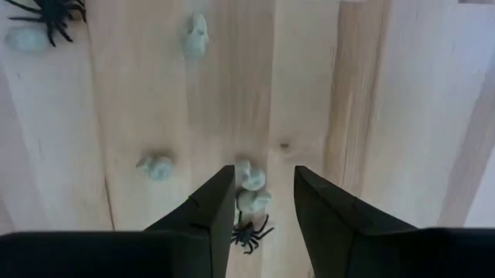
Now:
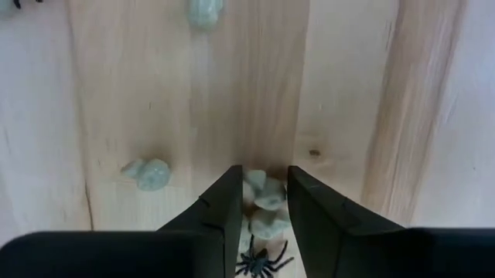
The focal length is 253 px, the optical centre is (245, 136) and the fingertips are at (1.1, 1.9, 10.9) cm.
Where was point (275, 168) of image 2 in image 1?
[256, 158]
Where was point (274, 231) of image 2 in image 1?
[257, 206]
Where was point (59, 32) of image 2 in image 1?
[83, 64]
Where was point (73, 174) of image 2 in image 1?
[94, 171]
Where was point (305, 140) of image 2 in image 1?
[276, 136]
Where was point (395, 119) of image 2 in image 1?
[343, 117]
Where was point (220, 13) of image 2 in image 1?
[207, 47]
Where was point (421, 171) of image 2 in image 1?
[365, 156]
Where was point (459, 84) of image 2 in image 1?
[385, 92]
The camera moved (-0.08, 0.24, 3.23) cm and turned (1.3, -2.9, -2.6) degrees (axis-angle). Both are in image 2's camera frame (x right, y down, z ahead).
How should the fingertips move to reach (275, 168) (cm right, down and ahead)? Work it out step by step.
In image 1: (256, 158)
Lens distortion: small
Corrected for the turn = (256, 158) rotated by (-1.3, 2.9, 2.6) degrees = (268, 165)
Shift in x = 268 - 275 = -7 px, too small to triangulate
Estimated depth: about 10.8 cm
Right of the camera = (x - centre x) * depth / focal length = (275 - 245) * 10.8 / 253 = 1.3 cm
Down from the camera = (y - centre y) * depth / focal length = (168 - 136) * 10.8 / 253 = 1.4 cm
Offset = (right, down, depth) - fingertips = (1.3, 1.4, 10.8) - (1.1, 1.9, 10.9) = (0.2, -0.5, -0.1) cm
Would the fingertips close on that exact spot? yes
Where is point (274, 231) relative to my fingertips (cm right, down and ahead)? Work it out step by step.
In image 1: (257, 206)
Lens distortion: small
Corrected for the turn = (257, 206) rotated by (-1.3, 2.9, 2.6) degrees = (267, 213)
Shift in y = 213 - 231 = -18 px
Pixels from centre = 213 - 136 = 77 px
Depth = (focal length * move down - pixels from centre * move ahead) / shift = (253 * 0.24 - 77 * 3.23) / (-18) = (60.72 - 248.71) / (-18) = -187.99 / (-18) = 10.4 cm
Right of the camera = (x - centre x) * depth / focal length = (274 - 245) * 10.4 / 253 = 1.2 cm
Down from the camera = (y - centre y) * depth / focal length = (231 - 136) * 10.4 / 253 = 3.9 cm
Offset = (right, down, depth) - fingertips = (1.2, 3.9, 10.4) - (1.1, 1.9, 10.9) = (0.1, 2.0, -0.5) cm
Would the fingertips close on that exact spot? maybe
